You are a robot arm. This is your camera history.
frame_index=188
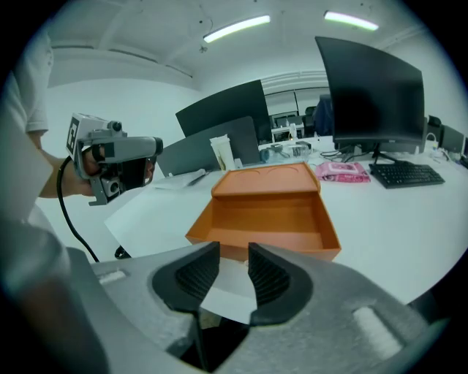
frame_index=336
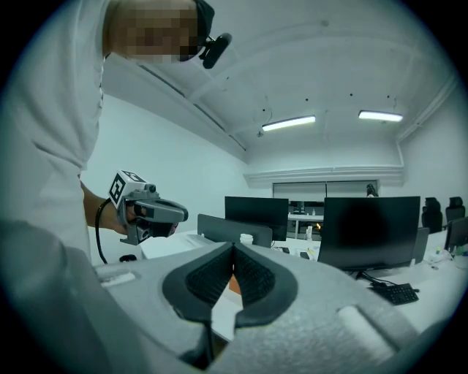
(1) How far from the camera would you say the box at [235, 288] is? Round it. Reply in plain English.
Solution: Somewhere near 43 centimeters.
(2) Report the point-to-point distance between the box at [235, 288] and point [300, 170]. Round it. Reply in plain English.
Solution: Approximately 325 centimeters.
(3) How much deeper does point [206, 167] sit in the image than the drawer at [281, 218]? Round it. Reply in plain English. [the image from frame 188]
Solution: 47 centimeters more distance.
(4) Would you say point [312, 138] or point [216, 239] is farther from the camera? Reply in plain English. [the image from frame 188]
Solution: It's point [312, 138].
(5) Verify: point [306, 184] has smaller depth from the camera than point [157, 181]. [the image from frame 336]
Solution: no
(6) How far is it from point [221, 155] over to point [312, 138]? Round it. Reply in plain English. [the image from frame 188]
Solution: My estimate is 95 centimeters.
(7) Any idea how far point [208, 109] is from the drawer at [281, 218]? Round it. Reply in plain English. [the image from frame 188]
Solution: approx 76 centimeters
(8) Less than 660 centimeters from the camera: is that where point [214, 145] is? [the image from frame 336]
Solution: yes
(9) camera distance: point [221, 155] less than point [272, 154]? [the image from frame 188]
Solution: yes
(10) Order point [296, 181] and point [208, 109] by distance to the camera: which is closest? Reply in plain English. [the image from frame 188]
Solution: Point [296, 181] is nearer the lens.
